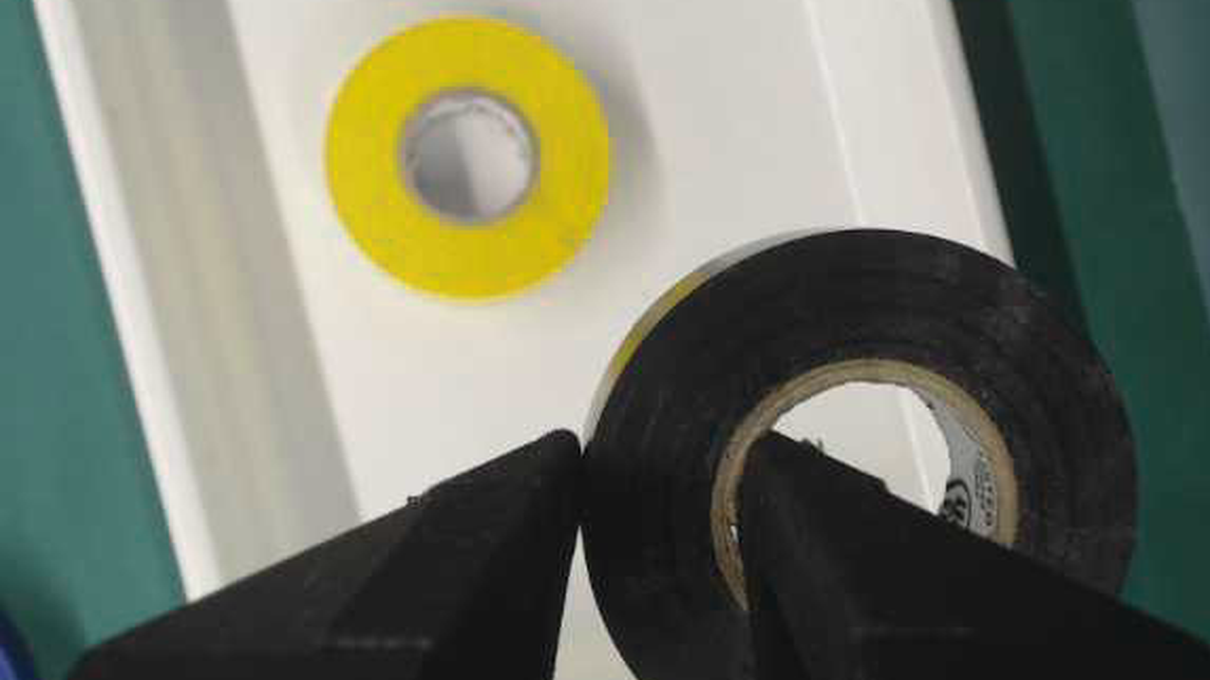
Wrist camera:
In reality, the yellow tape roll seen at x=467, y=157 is 7.3 centimetres wide.
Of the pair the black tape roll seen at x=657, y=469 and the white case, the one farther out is the white case.
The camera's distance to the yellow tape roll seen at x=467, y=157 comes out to 36.7 centimetres.
